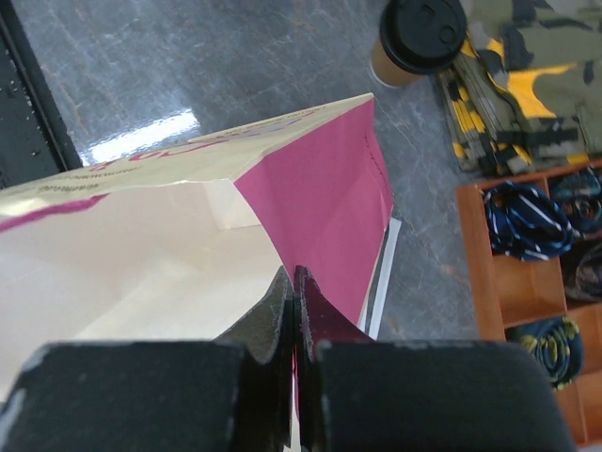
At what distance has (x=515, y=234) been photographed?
16.65 inches

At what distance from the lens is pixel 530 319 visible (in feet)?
1.431

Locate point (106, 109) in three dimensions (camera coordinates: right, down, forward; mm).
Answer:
(-225, -137, 427)

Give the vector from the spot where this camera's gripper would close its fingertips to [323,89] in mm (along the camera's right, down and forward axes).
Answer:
(31, -188, 302)

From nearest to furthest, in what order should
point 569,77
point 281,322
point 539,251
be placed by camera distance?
point 281,322 → point 539,251 → point 569,77

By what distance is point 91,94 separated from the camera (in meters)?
0.425

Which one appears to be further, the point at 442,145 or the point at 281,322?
the point at 442,145

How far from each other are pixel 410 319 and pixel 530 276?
0.171 meters

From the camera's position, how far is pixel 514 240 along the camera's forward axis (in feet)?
1.413

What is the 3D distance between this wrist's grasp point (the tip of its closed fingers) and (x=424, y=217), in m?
0.360

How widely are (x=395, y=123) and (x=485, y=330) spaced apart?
284 millimetres

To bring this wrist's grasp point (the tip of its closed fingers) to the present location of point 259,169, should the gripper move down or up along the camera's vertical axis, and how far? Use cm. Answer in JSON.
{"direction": "up", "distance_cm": 4.0}

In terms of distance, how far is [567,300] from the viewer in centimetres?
45.0

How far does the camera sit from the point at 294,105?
17.63 inches

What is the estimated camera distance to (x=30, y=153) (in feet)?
1.375

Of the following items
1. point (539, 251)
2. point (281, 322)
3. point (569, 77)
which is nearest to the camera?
point (281, 322)

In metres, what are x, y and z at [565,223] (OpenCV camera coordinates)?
(0.292, -0.003, 0.398)

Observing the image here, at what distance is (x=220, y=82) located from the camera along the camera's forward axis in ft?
1.438

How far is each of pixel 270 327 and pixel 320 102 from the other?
15.91 inches

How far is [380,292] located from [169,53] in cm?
38.7

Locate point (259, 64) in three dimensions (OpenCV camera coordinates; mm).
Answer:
(-48, -196, 442)

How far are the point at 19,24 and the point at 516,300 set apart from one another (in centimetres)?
69.2

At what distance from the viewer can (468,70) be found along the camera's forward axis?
0.430 m

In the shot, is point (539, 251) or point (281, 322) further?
point (539, 251)

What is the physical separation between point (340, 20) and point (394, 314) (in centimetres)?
37.4

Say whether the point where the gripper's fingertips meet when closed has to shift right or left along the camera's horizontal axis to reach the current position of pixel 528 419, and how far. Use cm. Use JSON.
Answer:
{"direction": "right", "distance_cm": 2.1}
